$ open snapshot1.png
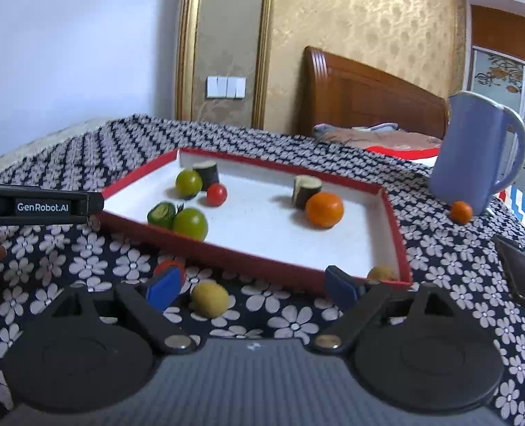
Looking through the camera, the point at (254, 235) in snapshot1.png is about 269 millimeters away.
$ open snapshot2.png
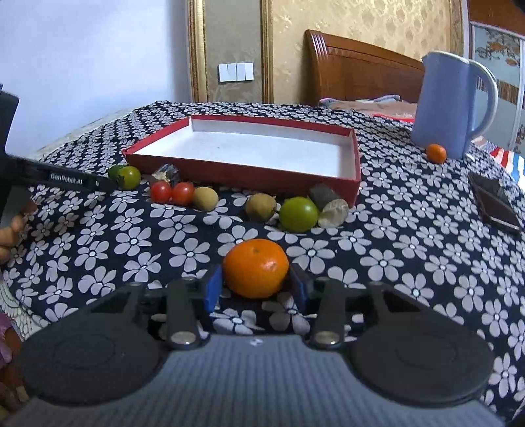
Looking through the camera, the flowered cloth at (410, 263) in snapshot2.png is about 175 millimeters away.
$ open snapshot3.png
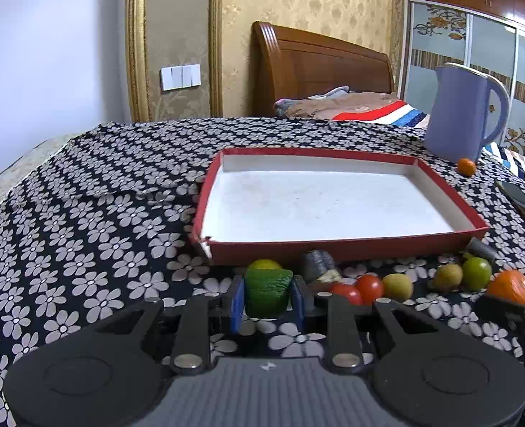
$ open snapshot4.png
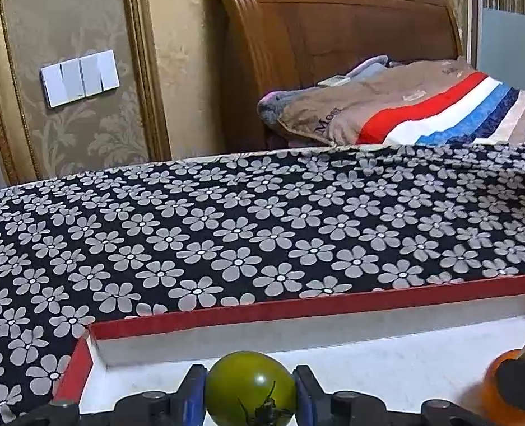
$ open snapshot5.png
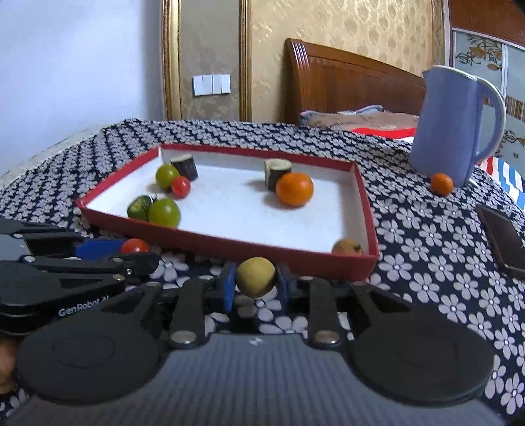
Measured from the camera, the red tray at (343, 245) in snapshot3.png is 222 millimeters away.
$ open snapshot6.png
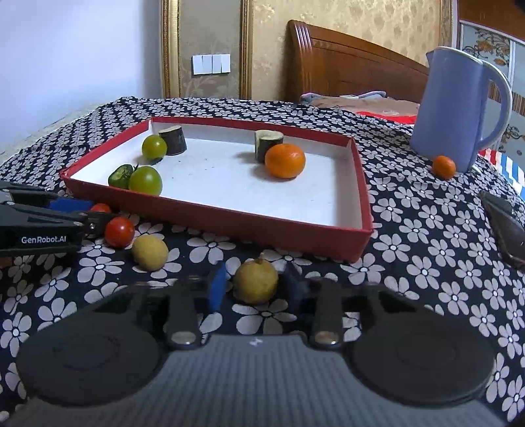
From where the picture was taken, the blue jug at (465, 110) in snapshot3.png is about 447 millimeters away.
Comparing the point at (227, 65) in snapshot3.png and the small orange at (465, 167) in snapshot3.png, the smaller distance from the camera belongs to the small orange at (465, 167) in snapshot3.png.
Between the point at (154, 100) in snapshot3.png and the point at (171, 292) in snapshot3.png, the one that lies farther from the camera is the point at (154, 100) in snapshot3.png.
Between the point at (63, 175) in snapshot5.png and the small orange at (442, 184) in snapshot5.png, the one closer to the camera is the small orange at (442, 184) in snapshot5.png.
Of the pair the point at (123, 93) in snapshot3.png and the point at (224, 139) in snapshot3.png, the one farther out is the point at (123, 93) in snapshot3.png.
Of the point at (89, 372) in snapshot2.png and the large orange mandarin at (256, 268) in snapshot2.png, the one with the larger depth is the large orange mandarin at (256, 268) in snapshot2.png.
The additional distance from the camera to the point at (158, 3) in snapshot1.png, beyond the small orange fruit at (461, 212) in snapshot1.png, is 400 millimeters.
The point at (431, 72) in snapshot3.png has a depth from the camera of 2590 millimeters.
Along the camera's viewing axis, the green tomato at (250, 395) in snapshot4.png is 124 millimeters out.
